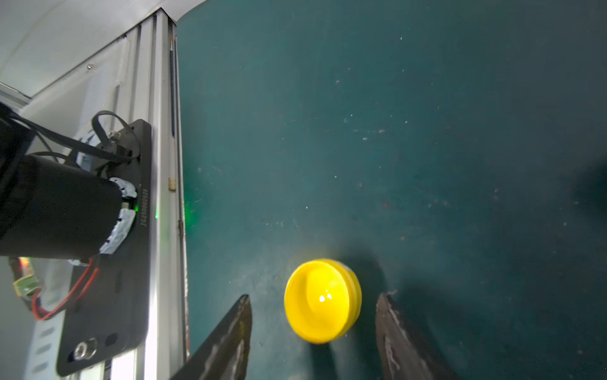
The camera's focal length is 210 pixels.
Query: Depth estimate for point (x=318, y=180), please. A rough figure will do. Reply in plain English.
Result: Point (x=318, y=180) is at a depth of 151 millimeters.
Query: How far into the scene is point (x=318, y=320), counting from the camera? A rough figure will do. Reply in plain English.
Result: The camera is separated from point (x=318, y=320) by 94 millimeters.
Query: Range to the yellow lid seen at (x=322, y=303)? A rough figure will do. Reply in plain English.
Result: From the lens, the yellow lid seen at (x=322, y=303) is about 96 millimeters away.
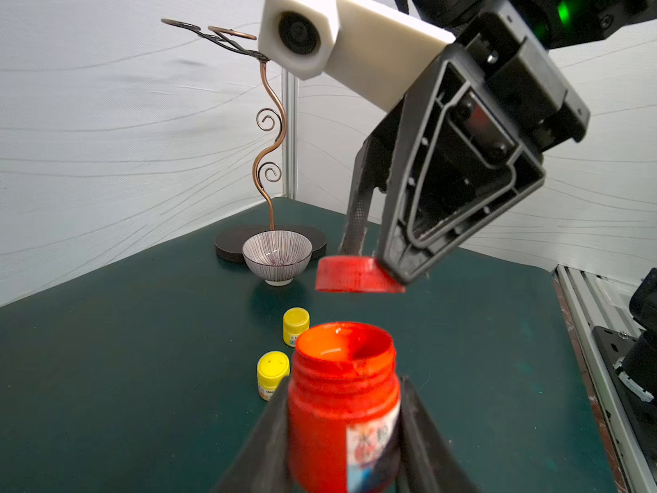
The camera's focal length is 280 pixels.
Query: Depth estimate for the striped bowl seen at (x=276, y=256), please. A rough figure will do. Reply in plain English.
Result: The striped bowl seen at (x=276, y=256) is at a depth of 500 millimeters.
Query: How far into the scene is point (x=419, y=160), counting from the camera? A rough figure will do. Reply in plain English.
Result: The camera is separated from point (x=419, y=160) by 102 millimeters.
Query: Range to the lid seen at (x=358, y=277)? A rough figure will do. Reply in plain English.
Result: From the lens, the lid seen at (x=358, y=277) is about 96 millimeters away.
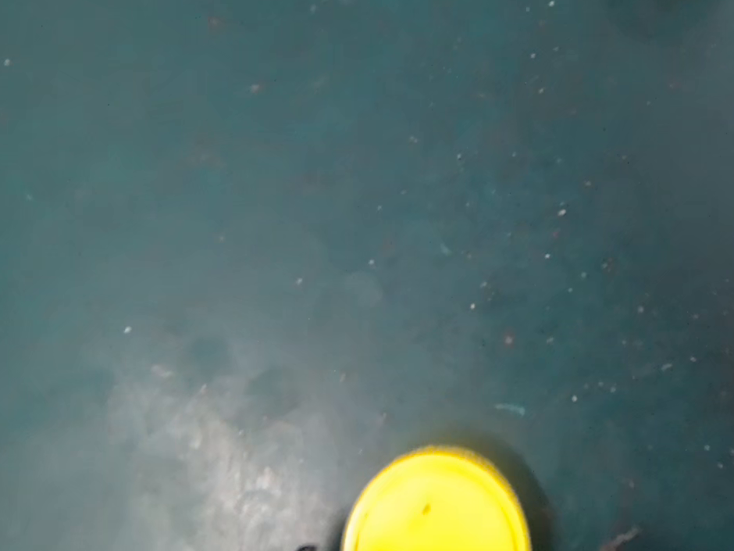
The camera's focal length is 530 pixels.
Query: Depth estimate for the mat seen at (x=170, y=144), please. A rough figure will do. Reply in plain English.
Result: The mat seen at (x=170, y=144) is at a depth of 132 millimeters.
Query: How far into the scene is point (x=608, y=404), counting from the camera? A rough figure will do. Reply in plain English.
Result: The camera is separated from point (x=608, y=404) by 101 millimeters.
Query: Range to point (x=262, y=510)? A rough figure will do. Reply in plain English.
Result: From the lens, point (x=262, y=510) is about 108 millimeters away.
